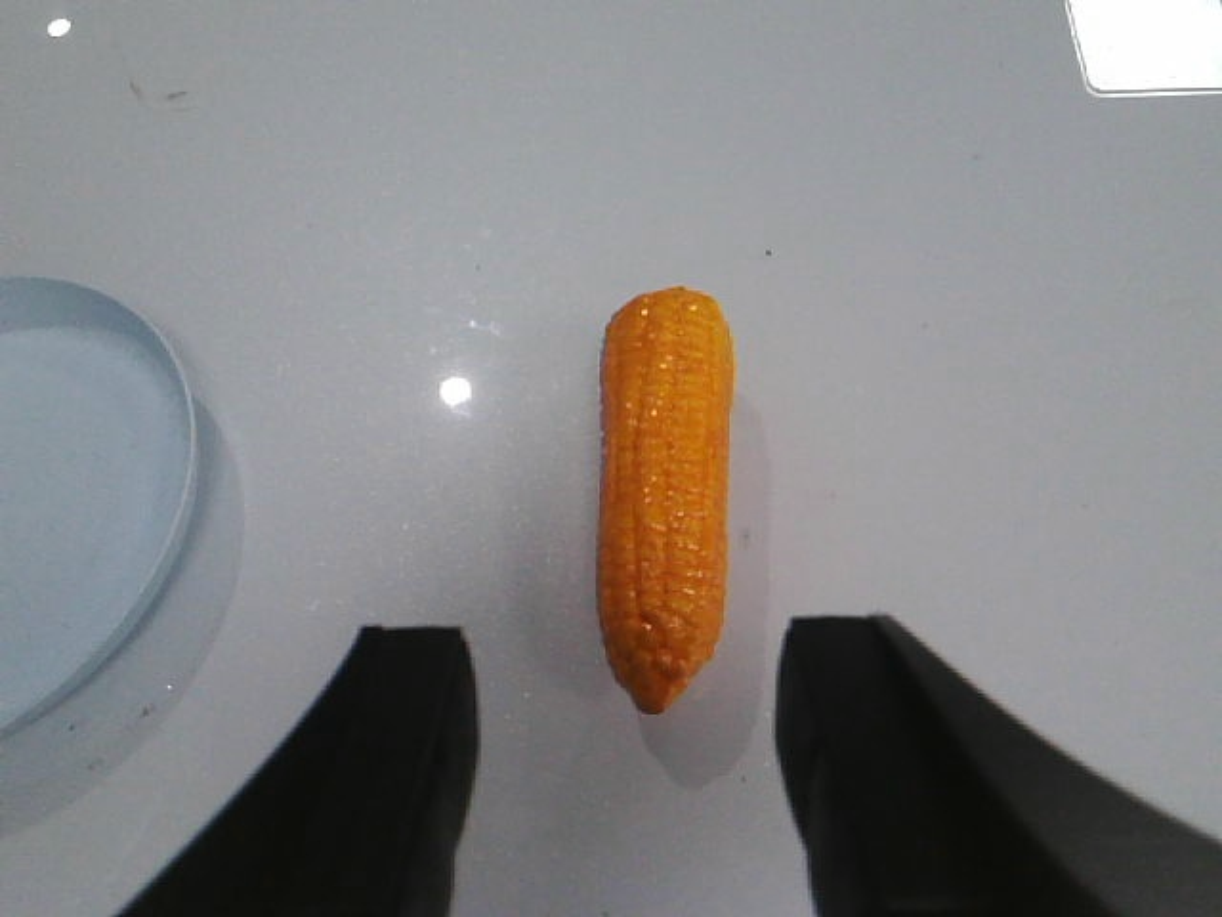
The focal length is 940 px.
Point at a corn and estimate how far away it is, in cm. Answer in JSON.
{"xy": [669, 348], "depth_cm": 28.2}
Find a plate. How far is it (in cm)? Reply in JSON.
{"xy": [96, 396], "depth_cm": 35.5}
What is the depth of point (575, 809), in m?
0.28
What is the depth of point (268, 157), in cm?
40.5
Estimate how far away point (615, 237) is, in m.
0.37
